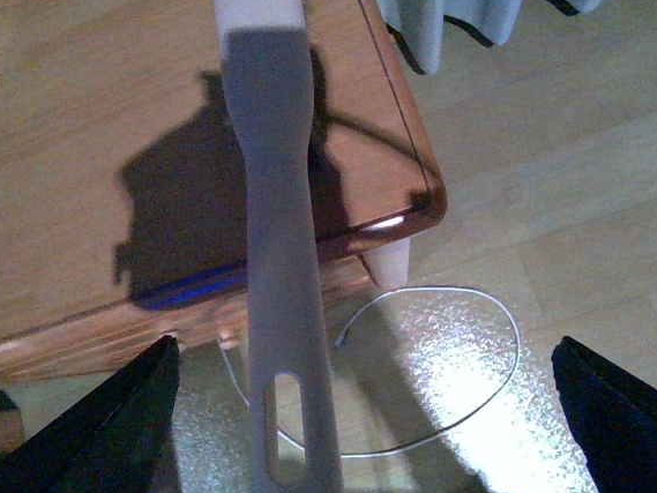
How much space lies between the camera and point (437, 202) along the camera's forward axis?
0.23 m

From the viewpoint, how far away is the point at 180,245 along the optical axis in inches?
9.38

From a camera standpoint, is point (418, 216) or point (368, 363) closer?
point (418, 216)

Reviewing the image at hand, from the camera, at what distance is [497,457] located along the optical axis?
0.65 m

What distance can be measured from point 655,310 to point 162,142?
0.70m

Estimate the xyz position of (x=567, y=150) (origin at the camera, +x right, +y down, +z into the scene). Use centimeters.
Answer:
(37.3, -15.0, 71.6)

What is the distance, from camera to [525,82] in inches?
29.52

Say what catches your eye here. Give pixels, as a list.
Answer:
- thin cable (517, 345)
- brush (283, 259)

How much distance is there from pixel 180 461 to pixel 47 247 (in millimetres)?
591

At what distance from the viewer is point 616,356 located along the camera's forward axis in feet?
2.13

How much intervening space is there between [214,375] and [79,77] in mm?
567

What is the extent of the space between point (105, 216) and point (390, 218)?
154 millimetres

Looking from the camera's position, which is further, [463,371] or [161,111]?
[463,371]

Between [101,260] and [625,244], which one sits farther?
[625,244]

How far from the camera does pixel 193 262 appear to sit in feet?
0.77

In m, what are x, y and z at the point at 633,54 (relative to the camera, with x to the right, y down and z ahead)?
(0.484, -0.304, 0.729)

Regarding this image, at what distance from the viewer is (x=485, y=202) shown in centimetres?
72.1

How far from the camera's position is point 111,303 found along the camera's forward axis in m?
0.24
